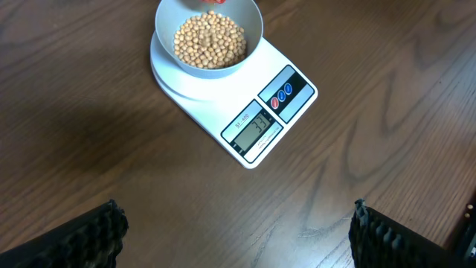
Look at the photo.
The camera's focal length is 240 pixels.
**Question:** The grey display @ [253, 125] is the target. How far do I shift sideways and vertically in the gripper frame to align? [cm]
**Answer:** right: 2cm, down: 6cm

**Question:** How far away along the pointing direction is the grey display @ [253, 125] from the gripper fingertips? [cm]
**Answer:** 22cm

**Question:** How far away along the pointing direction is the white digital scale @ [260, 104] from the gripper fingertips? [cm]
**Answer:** 24cm

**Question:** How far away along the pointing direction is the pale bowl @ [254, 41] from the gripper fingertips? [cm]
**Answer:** 24cm

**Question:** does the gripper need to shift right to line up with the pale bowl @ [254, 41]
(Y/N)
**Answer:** Y

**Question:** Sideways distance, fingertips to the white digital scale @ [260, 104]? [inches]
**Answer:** right: 1in

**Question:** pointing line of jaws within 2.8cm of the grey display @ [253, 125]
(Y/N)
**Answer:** N

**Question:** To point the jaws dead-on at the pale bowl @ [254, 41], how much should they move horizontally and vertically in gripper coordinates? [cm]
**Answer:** right: 2cm, up: 4cm

